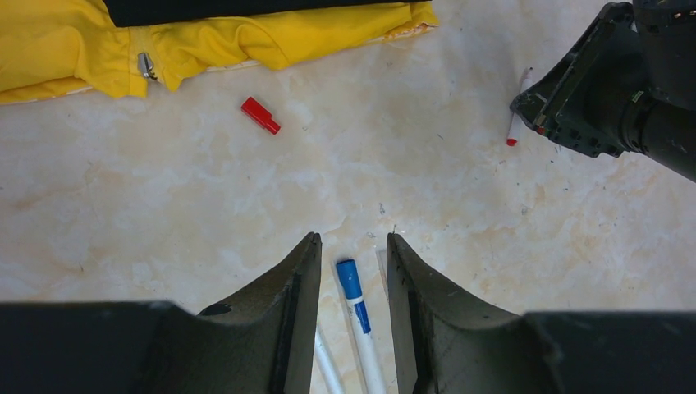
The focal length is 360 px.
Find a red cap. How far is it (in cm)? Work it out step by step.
Pixel: (252, 108)
Edge pixels: (244, 102), (278, 130)
Apparent size = sqrt((278 - 244)**2 + (130 - 102)**2) = 44 px
Real size ~ 3.4 cm
Depth = focal length * real size / apparent size = 360 * 3.4 / 44 = 27.8 cm
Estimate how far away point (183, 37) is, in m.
0.254
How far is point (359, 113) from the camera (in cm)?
31.9
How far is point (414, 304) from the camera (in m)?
0.083
